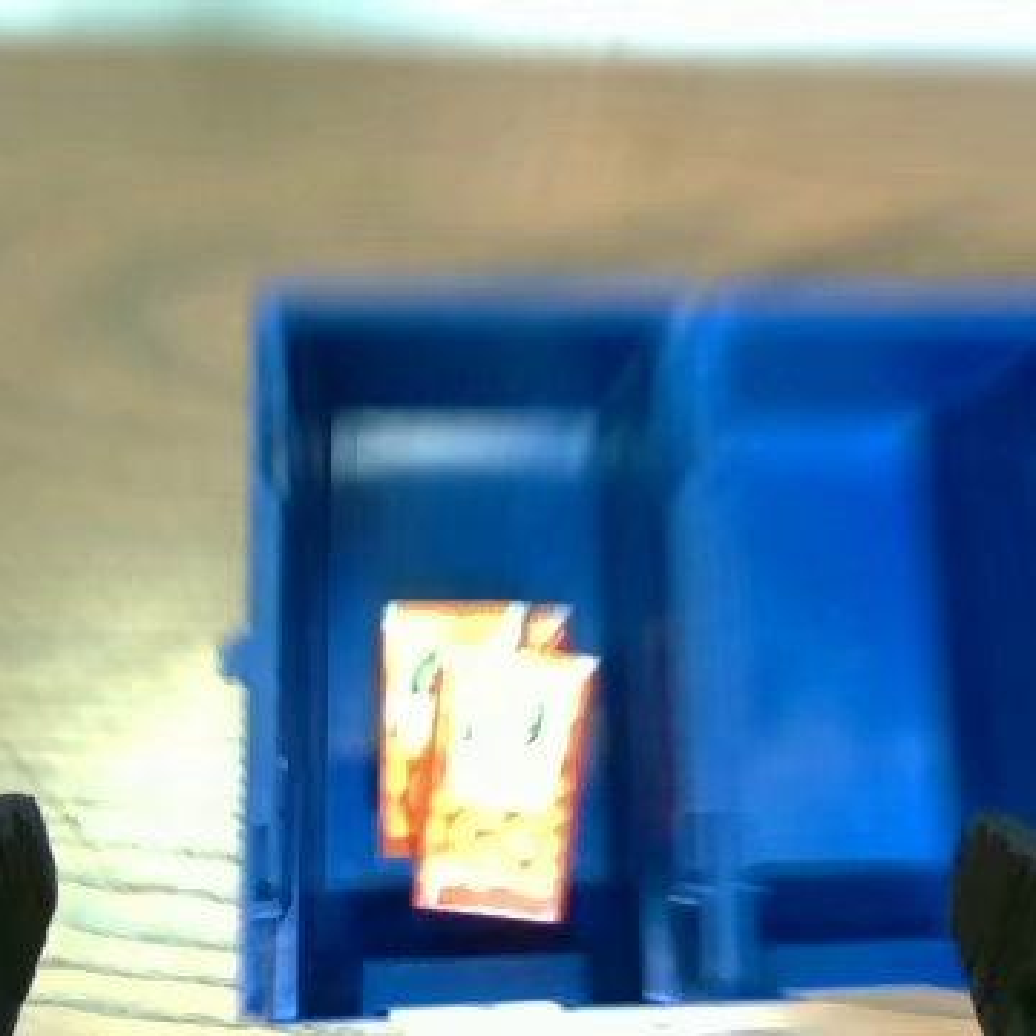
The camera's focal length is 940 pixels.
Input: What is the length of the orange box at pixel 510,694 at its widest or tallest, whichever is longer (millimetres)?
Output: 63 millimetres
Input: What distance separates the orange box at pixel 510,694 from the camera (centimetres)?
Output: 22.9 centimetres
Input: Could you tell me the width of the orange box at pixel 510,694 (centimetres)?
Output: 3.5 centimetres
